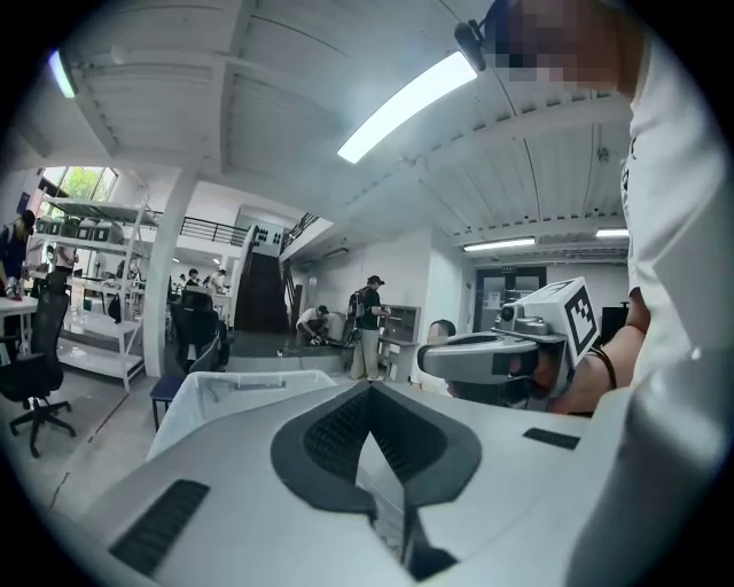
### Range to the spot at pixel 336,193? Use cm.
244 centimeters

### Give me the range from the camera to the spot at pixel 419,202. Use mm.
2367 millimeters

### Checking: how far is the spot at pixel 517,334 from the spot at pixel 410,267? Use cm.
305 centimeters

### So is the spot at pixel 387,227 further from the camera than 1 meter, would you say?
yes

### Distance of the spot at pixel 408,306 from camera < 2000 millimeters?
no

